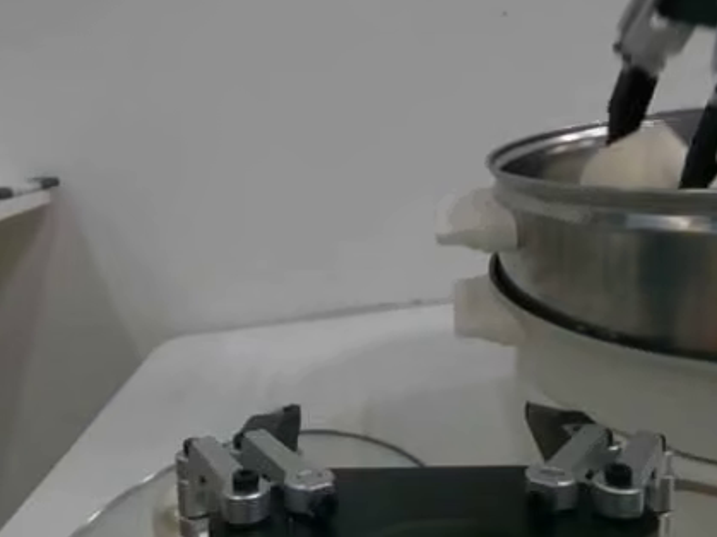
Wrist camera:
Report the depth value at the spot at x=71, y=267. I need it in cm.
About 73.4 cm.
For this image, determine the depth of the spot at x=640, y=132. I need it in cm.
About 31.6 cm.
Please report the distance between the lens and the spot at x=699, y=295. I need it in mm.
About 222 mm.
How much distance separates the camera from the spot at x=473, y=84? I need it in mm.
About 626 mm.
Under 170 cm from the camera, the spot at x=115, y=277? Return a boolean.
True
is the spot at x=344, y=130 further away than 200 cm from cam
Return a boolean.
False
